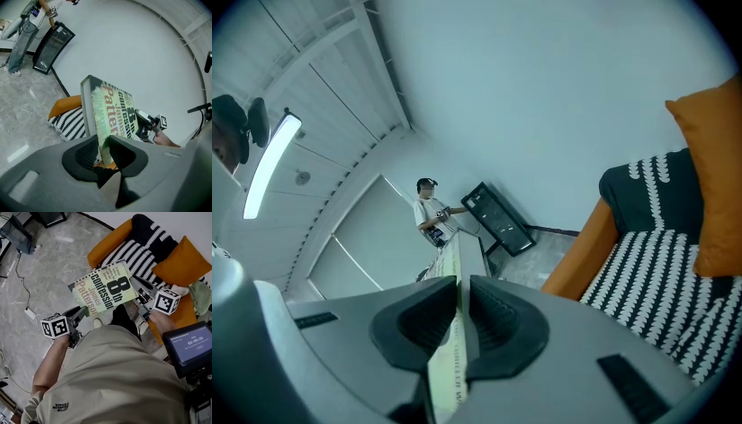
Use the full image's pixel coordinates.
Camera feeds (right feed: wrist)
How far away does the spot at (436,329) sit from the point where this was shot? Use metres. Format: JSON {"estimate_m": 0.071}
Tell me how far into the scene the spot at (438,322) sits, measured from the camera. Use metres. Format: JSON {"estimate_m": 0.072}
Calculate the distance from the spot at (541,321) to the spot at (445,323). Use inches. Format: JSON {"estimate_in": 2.4}
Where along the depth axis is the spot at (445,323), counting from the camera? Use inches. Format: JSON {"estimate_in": 3.0}
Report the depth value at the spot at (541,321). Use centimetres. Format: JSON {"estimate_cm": 5.8}
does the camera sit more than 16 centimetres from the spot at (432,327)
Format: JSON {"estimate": false}
